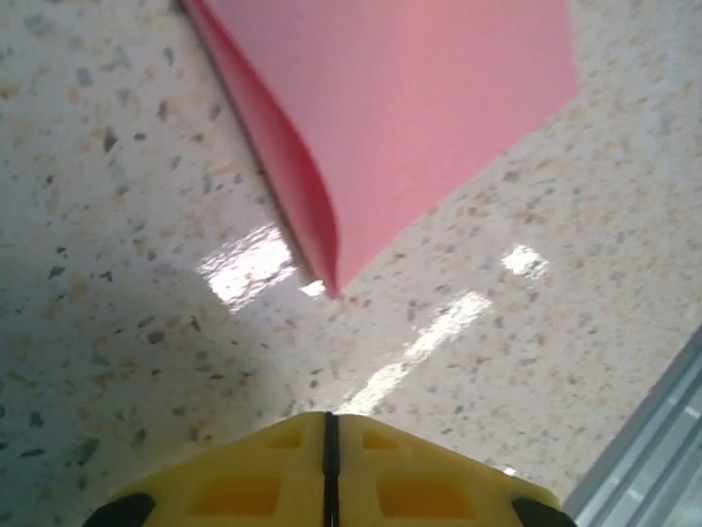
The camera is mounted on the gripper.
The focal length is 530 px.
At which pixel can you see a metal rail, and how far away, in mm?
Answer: (682, 444), 254 mm
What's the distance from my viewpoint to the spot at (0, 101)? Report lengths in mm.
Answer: 64 mm
